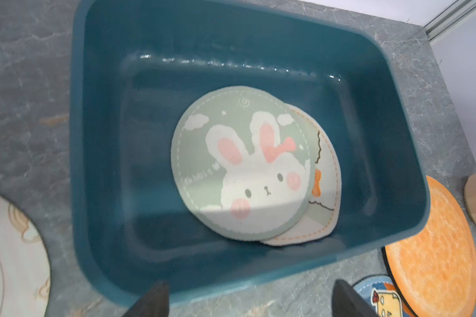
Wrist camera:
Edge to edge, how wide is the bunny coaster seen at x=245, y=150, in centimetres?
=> 18.2 centimetres.
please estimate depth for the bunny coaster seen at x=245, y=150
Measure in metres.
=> 0.258 metres.
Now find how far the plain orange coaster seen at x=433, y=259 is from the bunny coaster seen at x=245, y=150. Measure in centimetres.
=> 32.3 centimetres.
